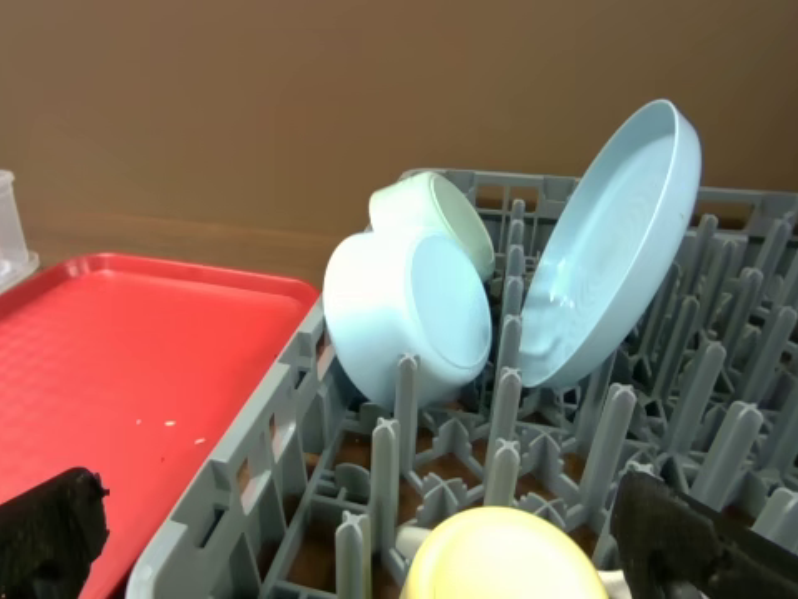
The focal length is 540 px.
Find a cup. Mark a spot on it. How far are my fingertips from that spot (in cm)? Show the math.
Where the fingertips would meet: pixel (355, 496), depth ≈ 9.5 cm
Cup: pixel (512, 558), depth ≈ 16.0 cm
Ahead = object depth − fingertip depth = 16.0 − 9.5 = 6.5 cm
Right of the fingertips ≈ 4.7 cm
Down from the fingertips ≈ 4.3 cm
Straight-line distance = √(ahead² + right² + down²) = √(6.5² + 4.7² + 4.3²) = 9.1 cm
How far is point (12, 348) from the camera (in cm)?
45.0
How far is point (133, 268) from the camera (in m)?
0.57
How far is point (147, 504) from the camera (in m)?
0.31
